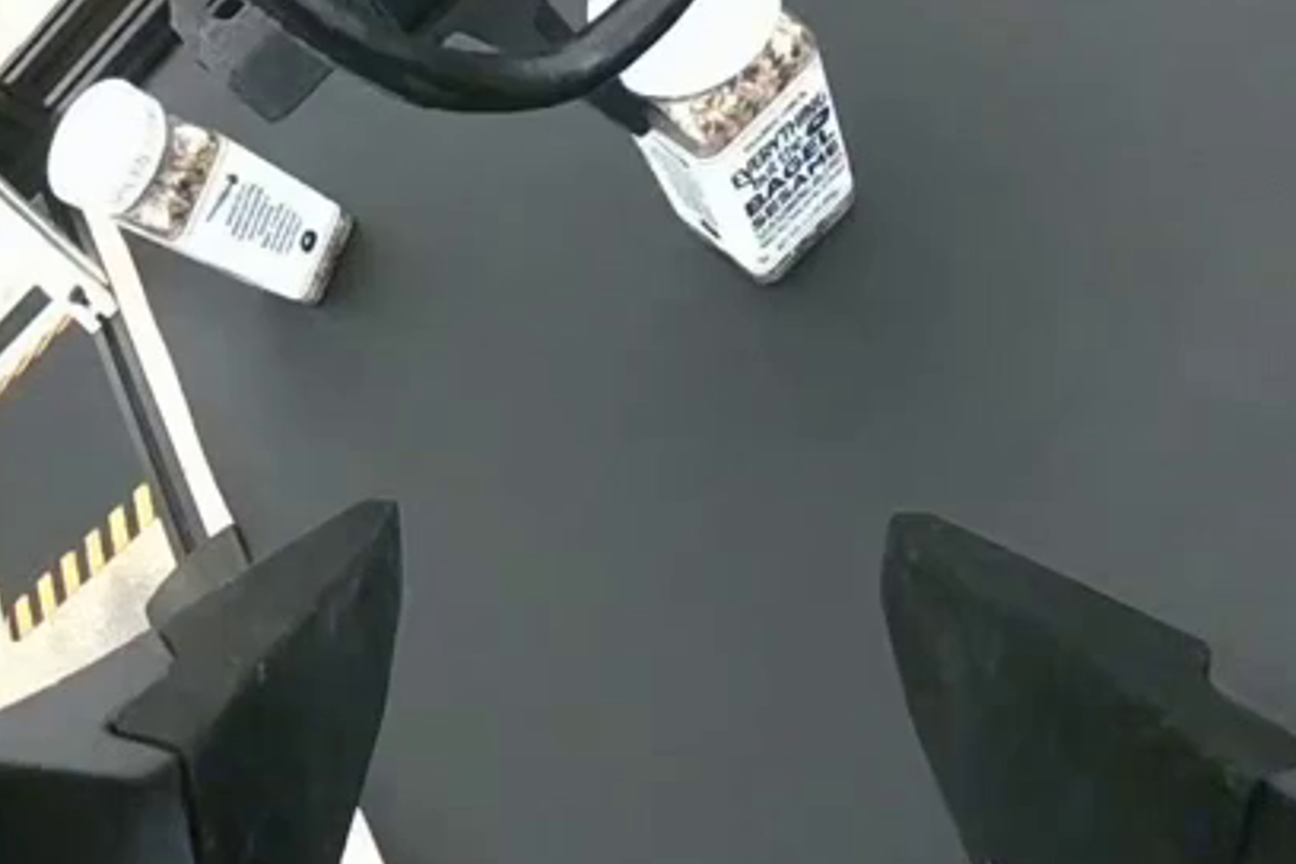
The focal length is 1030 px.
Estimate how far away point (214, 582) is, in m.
0.40
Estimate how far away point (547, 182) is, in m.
0.38
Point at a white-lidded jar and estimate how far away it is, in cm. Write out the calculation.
Position in the image: (144, 169)
Edge pixels: (58, 125), (339, 251)
Apparent size = sqrt((339 - 58)**2 + (251 - 125)**2) = 308 px
Real size ~ 11.0 cm
Depth = focal length * real size / apparent size = 1030 * 11.0 / 308 = 36.8 cm
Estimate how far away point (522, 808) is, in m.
0.32
